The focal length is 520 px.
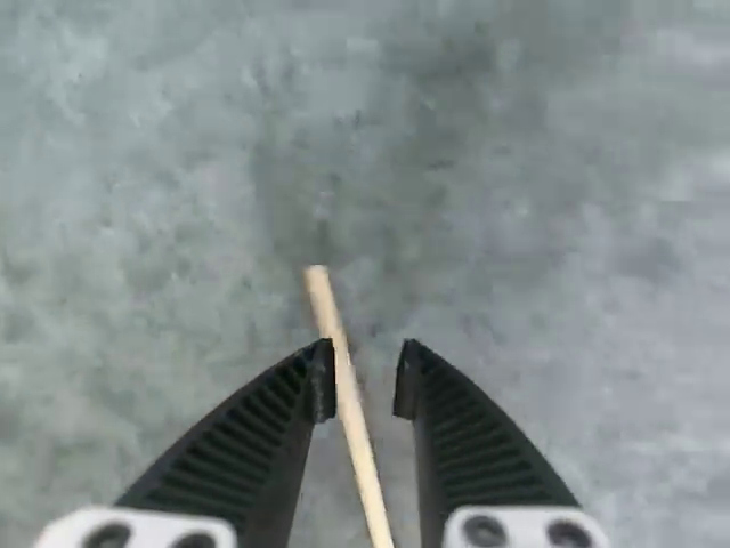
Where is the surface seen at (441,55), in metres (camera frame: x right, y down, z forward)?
(0.019, -0.048, 0.119)

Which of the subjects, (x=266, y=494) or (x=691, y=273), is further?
(x=691, y=273)

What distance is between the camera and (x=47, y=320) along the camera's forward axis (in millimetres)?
132

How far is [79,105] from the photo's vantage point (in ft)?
0.39

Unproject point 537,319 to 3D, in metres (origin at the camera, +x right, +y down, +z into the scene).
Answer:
(0.046, 0.013, 0.135)

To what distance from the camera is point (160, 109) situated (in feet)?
0.40

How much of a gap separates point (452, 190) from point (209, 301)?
0.07 m

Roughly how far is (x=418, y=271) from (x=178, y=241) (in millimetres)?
60

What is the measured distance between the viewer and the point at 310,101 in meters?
0.12

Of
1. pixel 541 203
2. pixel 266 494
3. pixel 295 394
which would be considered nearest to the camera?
pixel 266 494

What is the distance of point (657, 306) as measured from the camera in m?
0.13

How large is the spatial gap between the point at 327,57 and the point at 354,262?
0.05 metres

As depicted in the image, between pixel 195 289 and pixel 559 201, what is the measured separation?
93mm

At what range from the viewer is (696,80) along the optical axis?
4.81 inches

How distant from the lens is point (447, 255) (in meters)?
0.13

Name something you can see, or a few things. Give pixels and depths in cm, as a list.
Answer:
- chopstick [332,331]: 13.4 cm

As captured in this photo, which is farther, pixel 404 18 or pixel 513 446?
pixel 404 18

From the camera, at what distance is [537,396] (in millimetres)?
140
